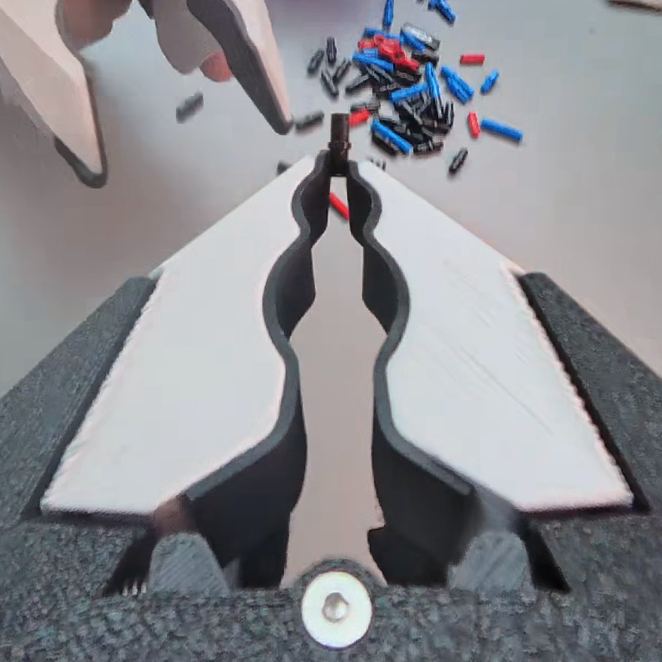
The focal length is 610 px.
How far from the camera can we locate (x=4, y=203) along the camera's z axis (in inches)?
9.98

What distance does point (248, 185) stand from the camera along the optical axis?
278 millimetres

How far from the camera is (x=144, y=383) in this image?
8.0cm

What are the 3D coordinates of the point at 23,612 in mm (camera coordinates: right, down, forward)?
(-28, 24, 61)

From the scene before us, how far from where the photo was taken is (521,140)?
319 mm

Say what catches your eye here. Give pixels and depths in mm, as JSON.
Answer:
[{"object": "small black connector pin", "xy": [338, 140], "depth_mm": 140}]

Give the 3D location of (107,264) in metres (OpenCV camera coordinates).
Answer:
(-0.093, -0.030, 0.252)

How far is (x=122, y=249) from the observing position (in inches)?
10.08

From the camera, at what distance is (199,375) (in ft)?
0.27

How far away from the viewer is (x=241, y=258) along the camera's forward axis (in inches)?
3.90

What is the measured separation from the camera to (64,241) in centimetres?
25.2
